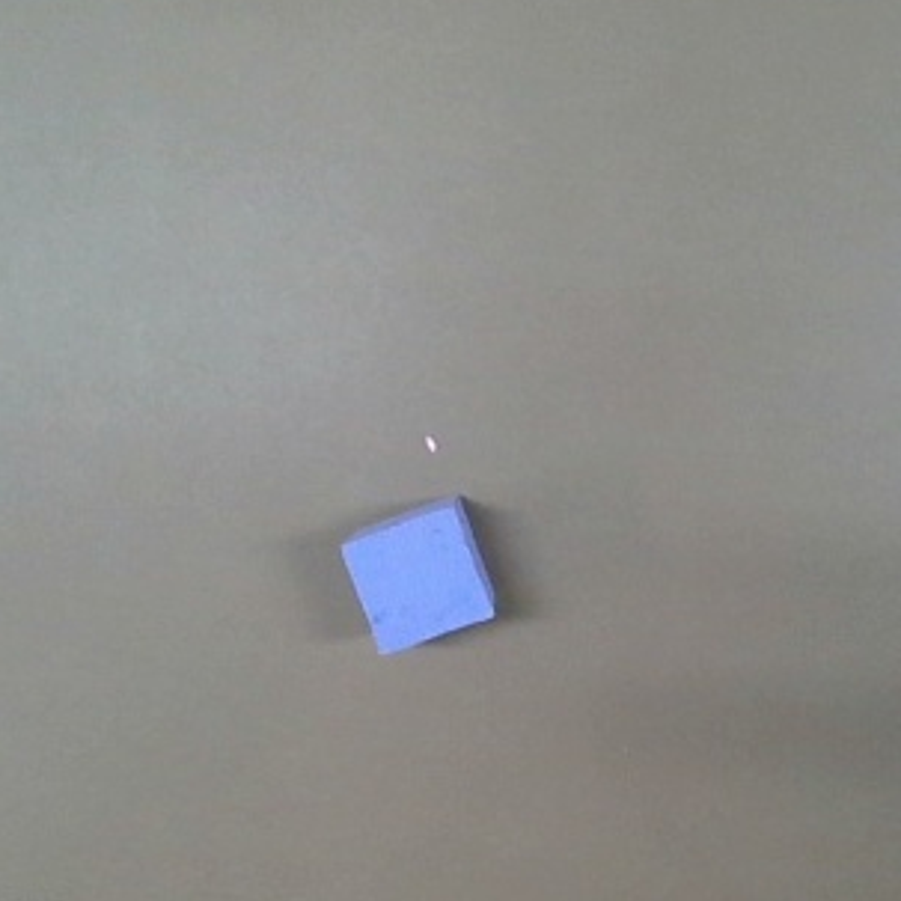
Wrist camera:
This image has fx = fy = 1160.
* **the light blue block at (417, 569) depth from viewpoint:** 0.578 m
* **the light blue block at (417, 569) grip opening:** 0.063 m
